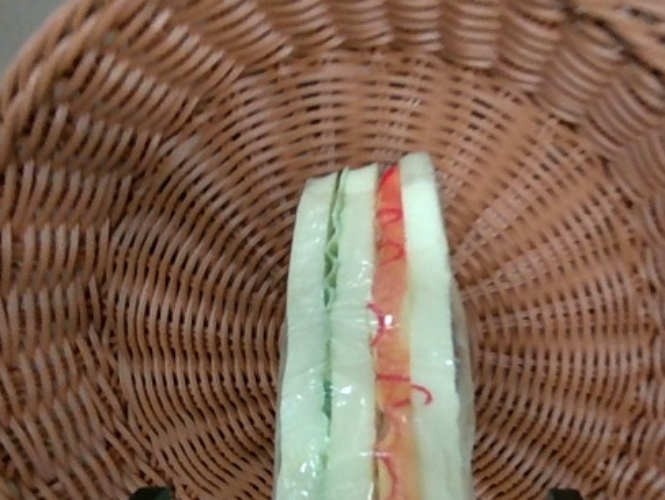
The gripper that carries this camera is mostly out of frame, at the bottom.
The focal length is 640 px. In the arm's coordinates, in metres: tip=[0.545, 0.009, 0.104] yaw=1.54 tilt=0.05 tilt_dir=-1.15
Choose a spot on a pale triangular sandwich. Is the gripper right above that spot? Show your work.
Pale triangular sandwich: at (369, 418)
Going straight down, the gripper lands at: (365, 499)
Error right in the picture ≈ 0.000 m
Error up in the picture ≈ 0.019 m
Picture right, in the arm's axes = (cos(yaw), sin(yaw)) = (cos(1.54), sin(1.54)) = (0.031, 1.000)
Picture up, in the arm's axes = (-sin(yaw), cos(yaw)) = (-1.000, 0.031)
Move = error right × picture right + error up × picture up = 0.000 × (0.031, 1.000) + 0.019 × (-1.000, 0.031) = (-0.019, 0.001) m
Target = tip + move = (0.545, 0.009) + (-0.019, 0.001) = (0.526, 0.010) m
Distance to move = √((-0.019)² + 0.001²) = 0.019 m
Lined up (within 0.02 m)? 0.019 < 0.02, so yes
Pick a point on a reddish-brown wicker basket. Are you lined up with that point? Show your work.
Reddish-brown wicker basket: at (652, 222)
Going straight down, the gripper lands at: (365, 499)
Error right in the picture ≈ 0.097 m
Error up in the picture ≈ 0.064 m
Picture right, in the arm's axes = (cos(yaw), sin(yaw)) = (cos(1.54), sin(1.54)) = (0.031, 1.000)
Picture up, in the arm's axes = (-sin(yaw), cos(yaw)) = (-1.000, 0.031)
Move = error right × picture right + error up × picture up = 0.097 × (0.031, 1.000) + 0.064 × (-1.000, 0.031) = (-0.061, 0.099) m
Target = tip + move = (0.545, 0.009) + (-0.061, 0.099) = (0.484, 0.108) m
Distance to move = √((-0.061)² + 0.099²) = 0.116 m
Lined up (within 0.02 m)? 0.116 ≥ 0.02, so no
